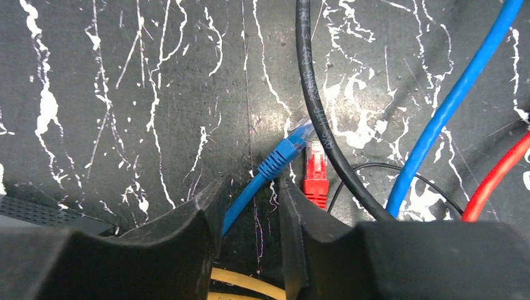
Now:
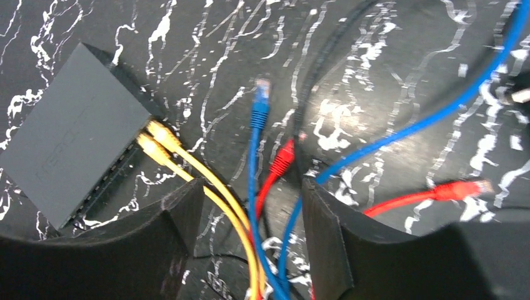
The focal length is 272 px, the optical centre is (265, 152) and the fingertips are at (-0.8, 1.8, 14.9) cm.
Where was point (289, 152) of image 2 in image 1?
[318, 179]
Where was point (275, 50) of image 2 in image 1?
[221, 55]
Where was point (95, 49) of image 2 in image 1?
out of view
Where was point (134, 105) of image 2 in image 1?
[56, 235]
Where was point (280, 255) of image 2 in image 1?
out of view
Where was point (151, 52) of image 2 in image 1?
[48, 150]
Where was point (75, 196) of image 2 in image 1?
out of view
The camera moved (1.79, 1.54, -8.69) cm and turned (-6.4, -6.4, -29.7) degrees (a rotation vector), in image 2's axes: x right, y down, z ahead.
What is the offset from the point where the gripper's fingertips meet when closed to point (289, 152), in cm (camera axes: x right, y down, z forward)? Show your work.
Match in image 1: (318, 179)
Lens distortion: small
Without the rotation = (318, 179) rotated by (6.4, 6.4, 29.7) degrees = (335, 181)
Shift in x = 335 - 289 = 46 px
Pixels from centre = 335 - 265 = 70 px
Depth = (focal length * move right - pixels from centre * move ahead) / shift = (272 * 1.79 - 70 * (-8.69)) / 46 = (486.88 - (-608.3)) / 46 = 1095.18 / 46 = 23.8 cm
Right of the camera = (x - centre x) * depth / focal length = (289 - 265) * 23.8 / 272 = 2.1 cm
Down from the camera = (y - centre y) * depth / focal length = (152 - 152) * 23.8 / 272 = 0.0 cm
Offset = (right, down, depth) - fingertips = (2.1, 0.0, 23.8) - (-0.8, 1.8, 14.9) = (2.9, -1.8, 8.9) cm
Would closing now pinch that exact spot? no
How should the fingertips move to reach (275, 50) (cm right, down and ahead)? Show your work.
Match in image 1: (221, 55)
Lens distortion: small
Without the rotation = (221, 55) rotated by (6.4, 6.4, 29.7) degrees = (313, 19)
Shift in x = 313 - 275 = 38 px
Pixels from centre = 313 - 265 = 48 px
Depth = (focal length * move right - pixels from centre * move ahead) / shift = (272 * 1.79 - 48 * (-8.69)) / 38 = (486.88 - (-417.12)) / 38 = 904 / 38 = 23.8 cm
Right of the camera = (x - centre x) * depth / focal length = (275 - 265) * 23.8 / 272 = 0.9 cm
Down from the camera = (y - centre y) * depth / focal length = (50 - 152) * 23.8 / 272 = -8.9 cm
Offset = (right, down, depth) - fingertips = (0.9, -8.9, 23.8) - (-0.8, 1.8, 14.9) = (1.7, -10.7, 8.9) cm
Would closing now pinch that exact spot? no
